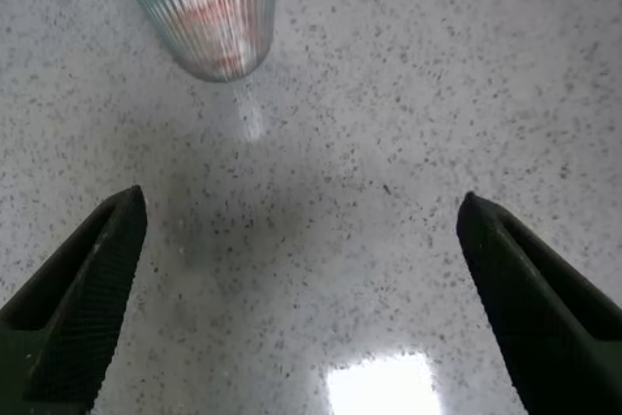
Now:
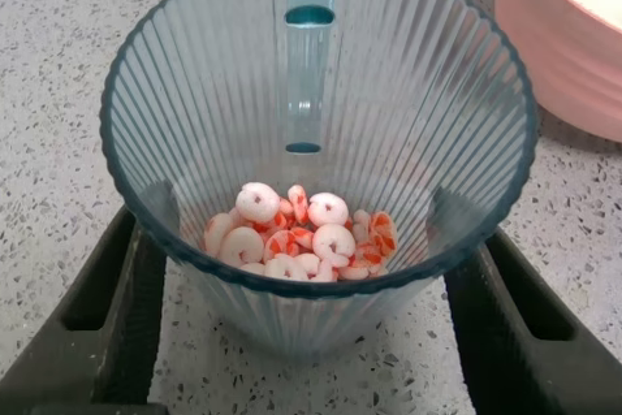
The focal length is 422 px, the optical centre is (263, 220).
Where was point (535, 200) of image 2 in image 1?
out of view
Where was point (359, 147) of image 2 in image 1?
out of view
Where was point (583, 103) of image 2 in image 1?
out of view
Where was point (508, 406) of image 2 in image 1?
on the gripper
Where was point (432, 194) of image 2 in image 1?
out of view
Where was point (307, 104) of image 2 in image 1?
out of view
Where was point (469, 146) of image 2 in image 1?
out of view
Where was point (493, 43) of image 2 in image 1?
out of view
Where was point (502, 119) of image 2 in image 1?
out of view
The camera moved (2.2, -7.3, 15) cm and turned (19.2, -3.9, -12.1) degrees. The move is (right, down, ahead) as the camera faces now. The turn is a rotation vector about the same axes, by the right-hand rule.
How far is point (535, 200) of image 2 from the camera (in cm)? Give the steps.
Match in image 1: out of view, so can't triangulate
Depth ≈ 19.0 cm
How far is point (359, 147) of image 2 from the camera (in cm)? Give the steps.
Match in image 1: out of view, so can't triangulate
Depth ≈ 14.6 cm
